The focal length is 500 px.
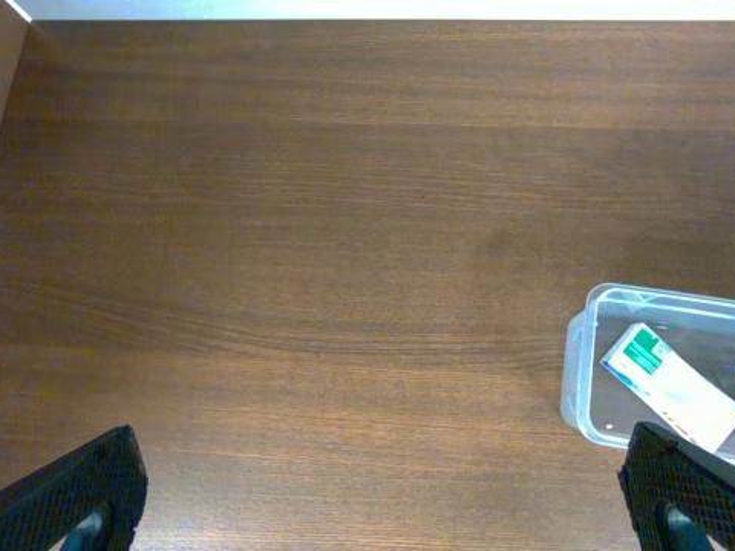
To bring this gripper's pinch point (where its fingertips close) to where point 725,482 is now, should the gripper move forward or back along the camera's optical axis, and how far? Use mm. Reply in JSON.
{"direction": "back", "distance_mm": 28}

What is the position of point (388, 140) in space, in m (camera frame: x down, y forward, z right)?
(-0.158, 0.578, 0.024)

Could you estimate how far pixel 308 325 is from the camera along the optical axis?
0.53 metres

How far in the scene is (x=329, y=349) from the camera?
524 mm

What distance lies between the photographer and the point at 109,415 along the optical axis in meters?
0.53

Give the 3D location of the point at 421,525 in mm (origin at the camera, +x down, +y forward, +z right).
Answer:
(240, 472, 52)

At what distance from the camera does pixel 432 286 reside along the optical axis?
1.735 ft

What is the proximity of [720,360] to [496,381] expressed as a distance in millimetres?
223

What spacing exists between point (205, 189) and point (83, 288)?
6.96 inches

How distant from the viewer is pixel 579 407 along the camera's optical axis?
0.40 m

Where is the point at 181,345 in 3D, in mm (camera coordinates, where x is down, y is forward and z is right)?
(75, 544, -200)

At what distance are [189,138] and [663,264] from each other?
558 millimetres

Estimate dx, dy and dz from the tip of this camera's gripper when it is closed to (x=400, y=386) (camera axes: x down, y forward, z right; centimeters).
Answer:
(7.9, 41.2, 3.1)

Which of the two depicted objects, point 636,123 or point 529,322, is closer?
point 529,322

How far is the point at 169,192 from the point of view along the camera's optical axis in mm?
592

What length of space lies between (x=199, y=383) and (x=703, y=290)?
53.5 cm

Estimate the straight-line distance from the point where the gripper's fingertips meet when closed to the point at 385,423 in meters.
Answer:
0.42

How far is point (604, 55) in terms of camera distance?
575 mm

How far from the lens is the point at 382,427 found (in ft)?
1.64

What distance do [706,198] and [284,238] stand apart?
465 millimetres

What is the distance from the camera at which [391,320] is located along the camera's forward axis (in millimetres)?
525

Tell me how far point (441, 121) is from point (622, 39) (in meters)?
0.24

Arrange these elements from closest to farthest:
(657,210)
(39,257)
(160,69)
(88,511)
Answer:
(88,511) → (657,210) → (39,257) → (160,69)

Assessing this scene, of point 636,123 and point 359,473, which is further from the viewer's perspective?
point 636,123

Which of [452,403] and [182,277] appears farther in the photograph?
[182,277]

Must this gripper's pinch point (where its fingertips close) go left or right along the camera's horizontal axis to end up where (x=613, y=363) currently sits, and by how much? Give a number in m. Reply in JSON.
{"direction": "right", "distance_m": 0.228}

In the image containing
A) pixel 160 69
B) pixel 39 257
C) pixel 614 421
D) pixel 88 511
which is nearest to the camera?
pixel 88 511
